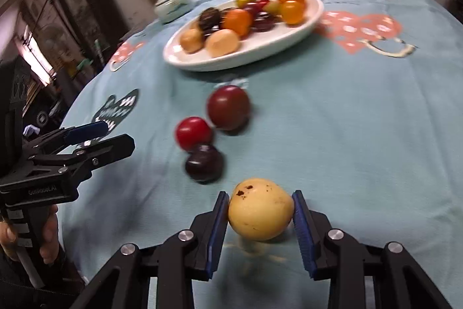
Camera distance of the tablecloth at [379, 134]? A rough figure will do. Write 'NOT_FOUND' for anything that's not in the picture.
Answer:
142 millimetres
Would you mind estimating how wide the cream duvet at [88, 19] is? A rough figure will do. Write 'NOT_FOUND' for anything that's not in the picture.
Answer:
NOT_FOUND
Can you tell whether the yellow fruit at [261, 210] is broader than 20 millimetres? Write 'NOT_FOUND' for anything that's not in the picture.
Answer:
yep
